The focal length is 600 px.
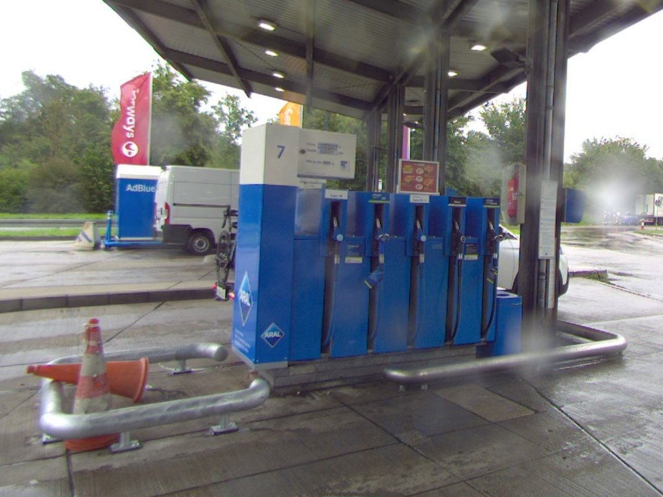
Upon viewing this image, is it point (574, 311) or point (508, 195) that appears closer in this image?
point (508, 195)

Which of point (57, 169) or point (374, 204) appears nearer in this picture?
point (374, 204)

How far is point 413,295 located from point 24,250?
14817 mm

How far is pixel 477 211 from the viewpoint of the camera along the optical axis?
5.56 m

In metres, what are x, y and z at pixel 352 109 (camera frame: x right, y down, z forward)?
(0.94, -5.96, 26.85)

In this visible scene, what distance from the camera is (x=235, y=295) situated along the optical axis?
16.2 ft

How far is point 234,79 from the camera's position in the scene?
2514 centimetres

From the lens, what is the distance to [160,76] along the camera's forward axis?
141 ft

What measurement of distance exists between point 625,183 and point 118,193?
223ft

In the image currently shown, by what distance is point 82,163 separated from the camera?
42.1 m

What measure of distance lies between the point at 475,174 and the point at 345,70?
39.9 m

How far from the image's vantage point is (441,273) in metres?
5.42

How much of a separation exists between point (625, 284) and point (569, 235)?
609 centimetres

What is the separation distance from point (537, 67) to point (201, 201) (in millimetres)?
13380

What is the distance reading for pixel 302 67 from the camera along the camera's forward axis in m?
18.1

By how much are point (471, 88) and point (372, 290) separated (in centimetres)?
1571

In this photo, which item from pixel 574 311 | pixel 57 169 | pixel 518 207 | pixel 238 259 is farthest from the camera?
pixel 57 169

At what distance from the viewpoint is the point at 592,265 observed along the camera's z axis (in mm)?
13112

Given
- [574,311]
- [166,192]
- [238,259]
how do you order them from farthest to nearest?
[166,192] → [574,311] → [238,259]

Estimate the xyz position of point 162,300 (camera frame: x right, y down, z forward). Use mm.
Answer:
(-2345, 695, 9238)

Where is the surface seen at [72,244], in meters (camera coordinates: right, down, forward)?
(-7.60, -0.17, 19.78)

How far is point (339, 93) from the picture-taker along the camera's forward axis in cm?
2283
